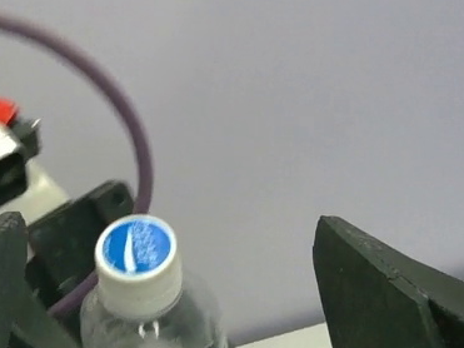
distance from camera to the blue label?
7.7 inches
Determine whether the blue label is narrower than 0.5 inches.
no
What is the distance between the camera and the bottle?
8.4 inches
